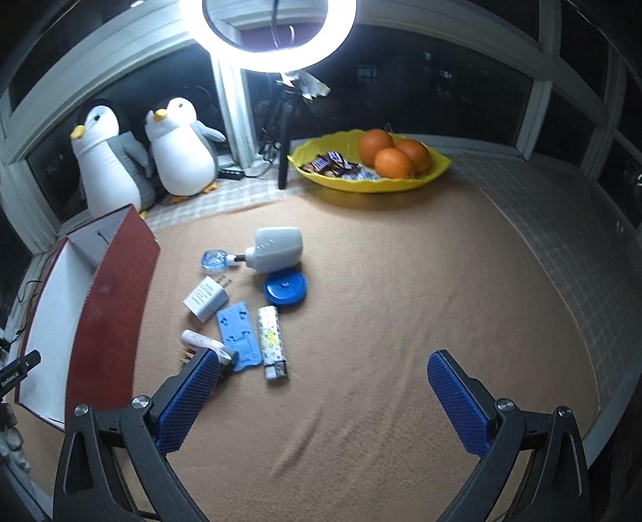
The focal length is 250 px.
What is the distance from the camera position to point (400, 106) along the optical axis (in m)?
0.480

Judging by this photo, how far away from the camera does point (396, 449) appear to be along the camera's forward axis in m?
0.185

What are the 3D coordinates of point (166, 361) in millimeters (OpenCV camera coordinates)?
(-186, 98, 241)

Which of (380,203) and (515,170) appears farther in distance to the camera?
(515,170)

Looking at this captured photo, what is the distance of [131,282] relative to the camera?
259 mm

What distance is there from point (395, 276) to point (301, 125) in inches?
16.47

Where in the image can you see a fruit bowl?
(369, 176)

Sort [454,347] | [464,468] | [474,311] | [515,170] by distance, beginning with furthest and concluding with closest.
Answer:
[515,170]
[474,311]
[454,347]
[464,468]

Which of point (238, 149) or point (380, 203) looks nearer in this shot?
point (380, 203)

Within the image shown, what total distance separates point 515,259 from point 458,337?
0.652ft

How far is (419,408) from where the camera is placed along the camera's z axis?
20.7 cm

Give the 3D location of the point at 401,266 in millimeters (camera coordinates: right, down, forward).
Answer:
(104, -17, 312)

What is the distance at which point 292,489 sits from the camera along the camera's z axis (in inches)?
6.50

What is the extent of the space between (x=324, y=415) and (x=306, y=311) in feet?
0.383

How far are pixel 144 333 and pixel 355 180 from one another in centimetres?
36.6

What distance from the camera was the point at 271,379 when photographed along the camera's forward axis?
0.232 meters

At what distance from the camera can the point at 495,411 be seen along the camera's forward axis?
5.8cm

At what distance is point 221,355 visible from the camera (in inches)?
8.57
